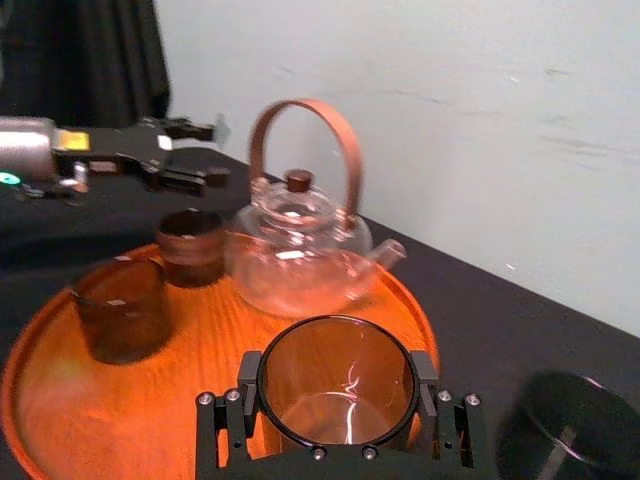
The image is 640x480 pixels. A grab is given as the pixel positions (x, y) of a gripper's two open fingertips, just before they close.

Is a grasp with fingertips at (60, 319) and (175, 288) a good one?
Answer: Yes

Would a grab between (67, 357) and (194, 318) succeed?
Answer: No

